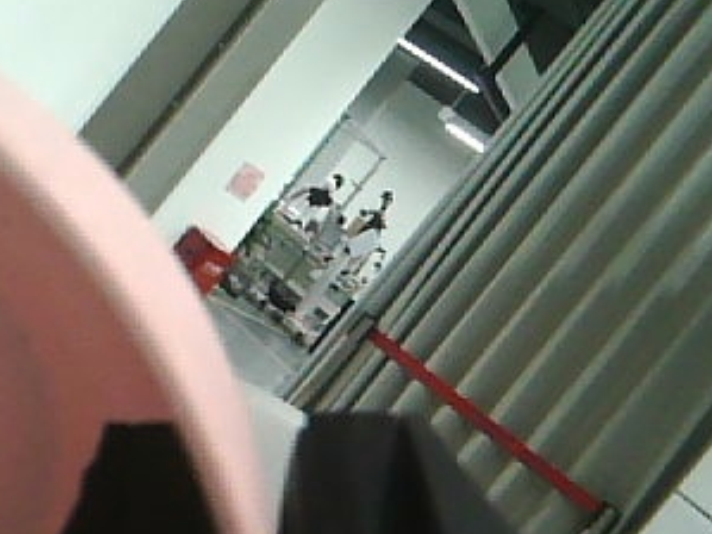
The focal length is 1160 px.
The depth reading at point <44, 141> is 9.8 centimetres.
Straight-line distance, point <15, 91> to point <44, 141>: 1.3 centimetres.
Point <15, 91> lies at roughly 10.9 centimetres from the camera.
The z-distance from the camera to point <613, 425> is 238.6 centimetres.
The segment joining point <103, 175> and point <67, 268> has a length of 2.7 centimetres.
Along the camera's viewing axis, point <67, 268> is 13.4 centimetres out.
